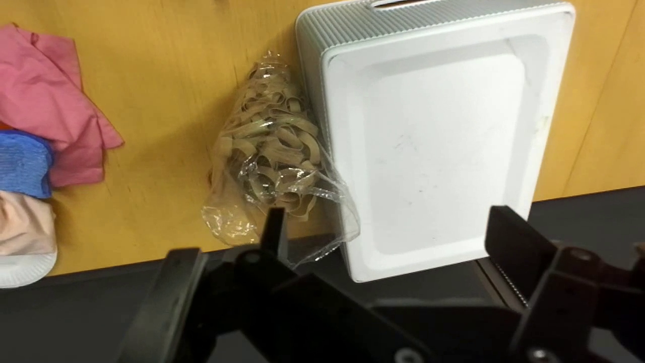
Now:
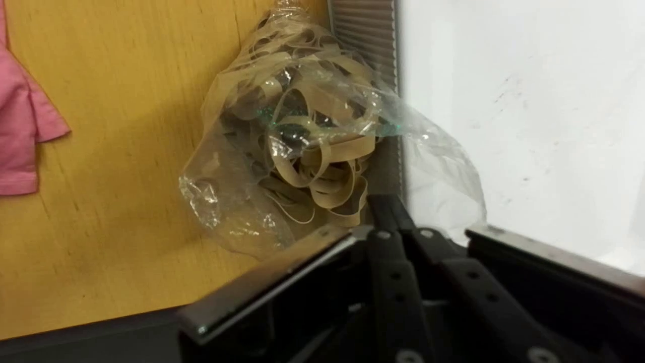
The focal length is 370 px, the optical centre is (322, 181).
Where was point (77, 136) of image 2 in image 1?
[128, 144]
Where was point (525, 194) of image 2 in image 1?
[421, 199]
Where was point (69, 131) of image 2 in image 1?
[123, 142]
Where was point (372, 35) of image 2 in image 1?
[318, 105]
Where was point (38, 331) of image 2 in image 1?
[106, 266]
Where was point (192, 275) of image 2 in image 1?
[208, 233]
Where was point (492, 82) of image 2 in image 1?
[391, 139]
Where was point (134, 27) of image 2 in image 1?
[164, 75]
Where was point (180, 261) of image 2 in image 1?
[199, 224]
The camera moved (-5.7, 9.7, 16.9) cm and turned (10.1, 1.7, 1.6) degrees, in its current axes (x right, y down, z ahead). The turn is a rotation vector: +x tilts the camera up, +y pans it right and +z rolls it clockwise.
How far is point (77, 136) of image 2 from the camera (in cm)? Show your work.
In image 1: (128, 144)
Lens distortion: small
With the camera's turn undone = (128, 144) rotated by (-10.1, -1.7, -1.6) degrees = (114, 215)
Disparity in y = 215 - 136 = 79 px
Pixels from centre = 215 - 181 = 34 px
Depth = (focal length * move down - pixels from centre * move ahead) / disparity = (370 * 9.7 - 34 * 16.9) / 79 = (3589 - 574.6) / 79 = 3014.4 / 79 = 38.2 cm
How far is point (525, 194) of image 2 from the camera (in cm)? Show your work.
In image 1: (421, 199)
Lens distortion: small
With the camera's turn undone = (421, 199) rotated by (-10.1, -1.7, -1.6) degrees = (413, 263)
Disparity in x = 413 - 525 = -112 px
Pixels from centre = 413 - 322 = 91 px
Depth = (focal length * move right - pixels from centre * move ahead) / disparity = (370 * (-5.7) - 91 * 16.9) / (-112) = (-2109 - 1537.9) / (-112) = -3646.9 / (-112) = 32.6 cm
